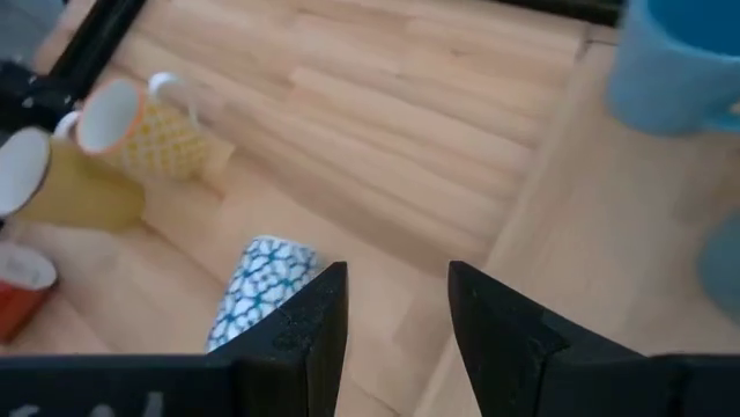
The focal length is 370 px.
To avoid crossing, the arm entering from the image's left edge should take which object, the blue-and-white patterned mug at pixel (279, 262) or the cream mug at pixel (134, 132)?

the cream mug

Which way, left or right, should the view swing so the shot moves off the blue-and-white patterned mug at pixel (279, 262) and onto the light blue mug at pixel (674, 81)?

right

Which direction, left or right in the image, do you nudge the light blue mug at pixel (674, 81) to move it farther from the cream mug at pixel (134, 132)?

right

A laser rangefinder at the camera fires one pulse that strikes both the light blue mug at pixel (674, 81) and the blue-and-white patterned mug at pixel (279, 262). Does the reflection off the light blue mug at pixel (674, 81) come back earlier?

yes

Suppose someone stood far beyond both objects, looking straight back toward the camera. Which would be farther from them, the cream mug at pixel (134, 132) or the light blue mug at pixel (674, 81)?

the light blue mug

